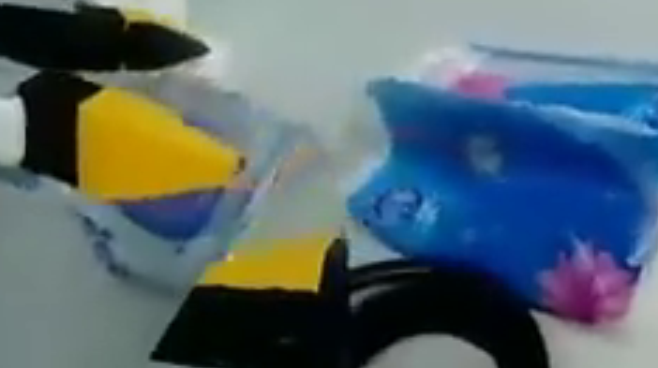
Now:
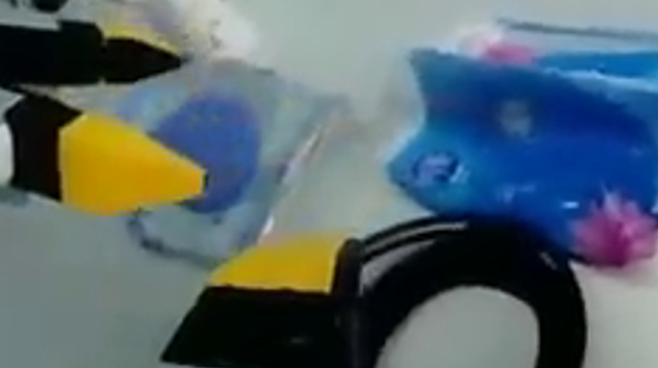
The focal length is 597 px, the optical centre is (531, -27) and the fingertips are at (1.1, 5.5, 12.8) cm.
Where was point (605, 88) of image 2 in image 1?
[578, 126]
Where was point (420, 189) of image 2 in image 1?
[384, 228]
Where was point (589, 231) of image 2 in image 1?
[557, 283]
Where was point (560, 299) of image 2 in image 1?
[524, 357]
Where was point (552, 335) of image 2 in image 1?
out of view
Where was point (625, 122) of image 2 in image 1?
[600, 162]
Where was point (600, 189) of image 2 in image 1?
[570, 239]
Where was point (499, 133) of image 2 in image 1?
[467, 170]
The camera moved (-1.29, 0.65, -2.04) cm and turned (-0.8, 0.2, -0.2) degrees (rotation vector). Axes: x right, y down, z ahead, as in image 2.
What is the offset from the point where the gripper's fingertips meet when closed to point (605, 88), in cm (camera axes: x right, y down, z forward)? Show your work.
Match in image 1: (578, 126)
Lens distortion: small
Without the rotation = (578, 126) rotated by (0.8, -0.2, 0.2) degrees = (575, 117)
Shift in x = 575 − 605 = -30 px
Pixels from centre = 575 − 531 = 44 px
Depth = (focal length × move right − pixels from centre × move ahead) ÷ shift = (597 × (-1.29) − 44 × (-2.04)) ÷ (-30) = (-770.13 − (-89.76)) ÷ (-30) = -680.37 ÷ (-30) = 22.7 cm
Right of the camera ≈ 2.9 cm
Down from the camera ≈ 4.5 cm
From the fingertips = (right, down, depth) − fingertips = (2.9, 4.5, 22.7) − (1.1, 5.5, 12.8) = (1.8, -1.0, 9.9) cm
Would closing now pinch that exact spot? no
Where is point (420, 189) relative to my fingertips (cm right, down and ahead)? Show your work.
Match in image 1: (384, 228)
Lens distortion: too large to triangulate
Estimated depth ≈ 24.2 cm
Right of the camera ≈ -4.8 cm
Down from the camera ≈ 9.3 cm
From the fingertips = (right, down, depth) − fingertips = (-4.8, 9.3, 24.2) − (1.1, 5.5, 12.8) = (-5.9, 3.8, 11.4) cm
Would closing now pinch that exact spot? no
